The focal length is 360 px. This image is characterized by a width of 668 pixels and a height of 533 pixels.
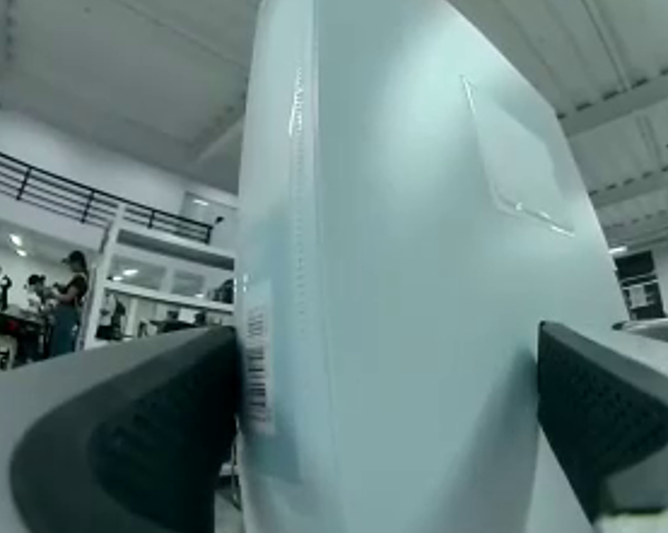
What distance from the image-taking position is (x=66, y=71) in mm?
2445

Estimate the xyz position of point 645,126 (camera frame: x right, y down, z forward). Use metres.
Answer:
(2.896, -1.121, 2.476)

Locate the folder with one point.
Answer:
(367,252)

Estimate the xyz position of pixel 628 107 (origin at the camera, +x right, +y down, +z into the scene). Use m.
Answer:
(2.301, -1.108, 2.089)

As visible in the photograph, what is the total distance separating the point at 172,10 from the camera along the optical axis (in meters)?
1.81

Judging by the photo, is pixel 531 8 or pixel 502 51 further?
pixel 502 51

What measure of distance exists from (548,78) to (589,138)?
3.644ft

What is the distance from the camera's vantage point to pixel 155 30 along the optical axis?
1985 mm

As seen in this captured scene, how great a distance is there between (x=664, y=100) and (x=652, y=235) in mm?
3359

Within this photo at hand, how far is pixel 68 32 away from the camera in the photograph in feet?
6.62

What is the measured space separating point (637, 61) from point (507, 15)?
118.3cm

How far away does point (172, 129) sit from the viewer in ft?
10.58

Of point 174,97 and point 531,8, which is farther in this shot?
point 174,97

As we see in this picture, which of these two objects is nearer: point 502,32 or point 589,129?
point 502,32

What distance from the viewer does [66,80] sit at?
2583 millimetres

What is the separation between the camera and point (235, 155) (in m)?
3.55

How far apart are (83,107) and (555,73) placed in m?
4.07

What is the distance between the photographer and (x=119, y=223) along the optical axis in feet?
8.38
